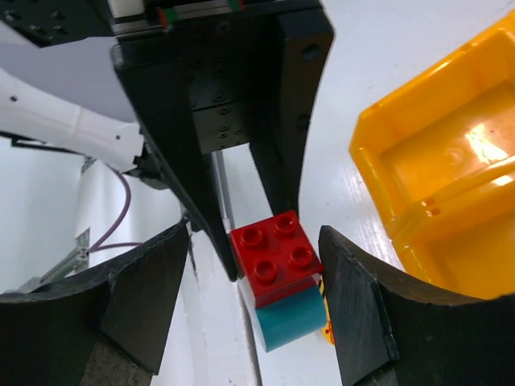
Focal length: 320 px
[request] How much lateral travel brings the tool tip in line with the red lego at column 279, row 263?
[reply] right: 1.2 cm
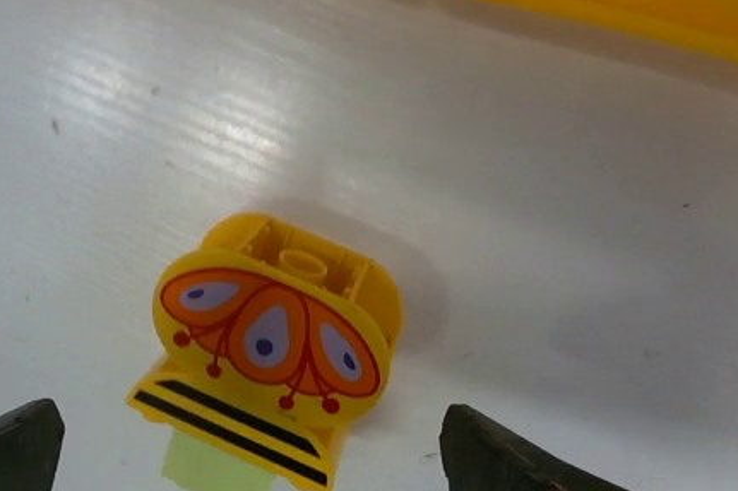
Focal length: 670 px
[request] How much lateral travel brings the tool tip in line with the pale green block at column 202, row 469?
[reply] left: 1.5 cm
